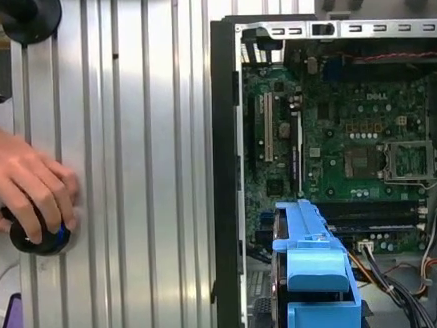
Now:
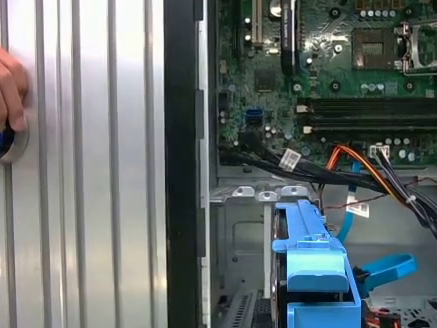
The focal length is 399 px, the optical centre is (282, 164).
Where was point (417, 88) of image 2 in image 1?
[394, 192]
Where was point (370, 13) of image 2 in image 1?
[357, 135]
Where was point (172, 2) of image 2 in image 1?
[219, 179]
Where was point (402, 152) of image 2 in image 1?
[383, 244]
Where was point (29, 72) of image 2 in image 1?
[79, 177]
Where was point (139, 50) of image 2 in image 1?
[171, 159]
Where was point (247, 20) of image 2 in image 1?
[260, 141]
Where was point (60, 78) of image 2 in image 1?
[105, 182]
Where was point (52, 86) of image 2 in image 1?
[99, 189]
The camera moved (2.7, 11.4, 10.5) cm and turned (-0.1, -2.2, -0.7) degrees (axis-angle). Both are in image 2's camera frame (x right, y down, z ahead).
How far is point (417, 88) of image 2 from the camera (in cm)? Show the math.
Same point in image 1: (394, 192)
Lens distortion: small
With the camera's turn undone = (394, 192) rotated by (0.1, 2.2, 0.7) degrees = (410, 193)
Shift in y = 193 - 88 = 105 px
Pixels from centre = 193 - 164 = 29 px
Depth = (focal length · move down - pixels from centre · move ahead) / shift = (399 · 11.4 - 29 · 10.5) / 105 = (4548.6 - 304.5) / 105 = 4244.1 / 105 = 40.4 cm
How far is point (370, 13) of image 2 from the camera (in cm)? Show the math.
Same point in image 1: (357, 135)
Lens distortion: small
With the camera's turn undone = (357, 135) rotated by (0.1, 2.2, 0.7) degrees = (373, 135)
Shift in y = 135 - 13 = 122 px
Pixels from centre = 135 - 164 = -29 px
Depth = (focal length · move down - pixels from centre · move ahead) / shift = (399 · 11.4 - (-29) · 10.5) / 122 = (4548.6 - (-304.5)) / 122 = 4853.1 / 122 = 39.8 cm
